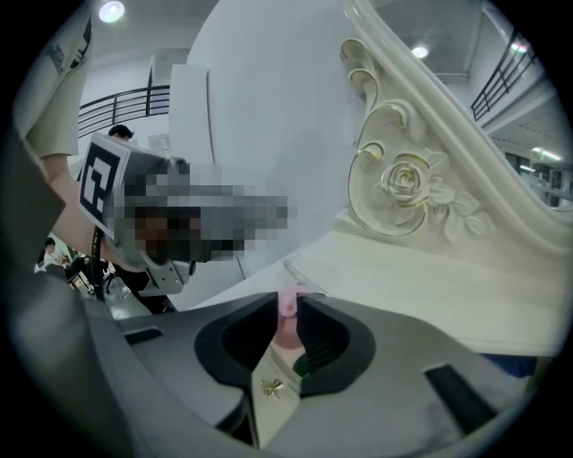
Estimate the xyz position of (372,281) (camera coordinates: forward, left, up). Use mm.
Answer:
(126, -91, -61)

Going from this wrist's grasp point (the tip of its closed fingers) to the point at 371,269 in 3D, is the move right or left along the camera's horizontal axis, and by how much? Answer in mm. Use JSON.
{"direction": "right", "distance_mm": 108}

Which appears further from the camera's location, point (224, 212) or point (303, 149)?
point (303, 149)

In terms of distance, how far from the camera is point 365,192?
7.43 inches

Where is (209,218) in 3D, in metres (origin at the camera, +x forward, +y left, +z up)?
(0.093, 0.058, 0.005)

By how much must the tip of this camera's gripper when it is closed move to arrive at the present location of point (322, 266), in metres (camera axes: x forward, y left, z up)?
(0.059, -0.053, 0.001)

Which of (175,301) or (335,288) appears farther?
(175,301)

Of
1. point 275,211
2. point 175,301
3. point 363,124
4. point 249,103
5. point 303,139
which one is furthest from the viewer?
point 175,301

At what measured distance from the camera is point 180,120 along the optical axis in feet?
1.885

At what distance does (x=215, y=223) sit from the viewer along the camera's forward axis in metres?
0.096

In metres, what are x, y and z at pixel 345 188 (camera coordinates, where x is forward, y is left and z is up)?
(0.247, -0.113, 0.072)

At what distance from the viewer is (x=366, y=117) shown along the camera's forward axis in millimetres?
142

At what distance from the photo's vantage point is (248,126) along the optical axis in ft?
1.355

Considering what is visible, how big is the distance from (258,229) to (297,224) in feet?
0.911

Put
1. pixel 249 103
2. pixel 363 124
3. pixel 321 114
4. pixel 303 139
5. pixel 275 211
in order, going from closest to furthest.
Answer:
pixel 275 211 → pixel 363 124 → pixel 321 114 → pixel 303 139 → pixel 249 103

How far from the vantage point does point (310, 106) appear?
0.233m

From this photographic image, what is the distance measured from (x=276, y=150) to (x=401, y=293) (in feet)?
1.317

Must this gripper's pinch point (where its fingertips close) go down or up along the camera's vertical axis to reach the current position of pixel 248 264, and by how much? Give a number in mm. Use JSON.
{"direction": "down", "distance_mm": 233}

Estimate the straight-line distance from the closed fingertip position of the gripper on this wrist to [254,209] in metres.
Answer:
0.068

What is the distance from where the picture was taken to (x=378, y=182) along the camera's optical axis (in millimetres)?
169

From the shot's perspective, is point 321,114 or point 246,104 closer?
point 321,114

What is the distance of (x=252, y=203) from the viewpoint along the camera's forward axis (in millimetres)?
106

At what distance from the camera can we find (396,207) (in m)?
0.154

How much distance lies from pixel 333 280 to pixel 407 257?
0.378 ft

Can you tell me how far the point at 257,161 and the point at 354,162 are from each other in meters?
0.351

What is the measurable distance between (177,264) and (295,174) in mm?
307

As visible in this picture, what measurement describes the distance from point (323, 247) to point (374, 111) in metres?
0.210
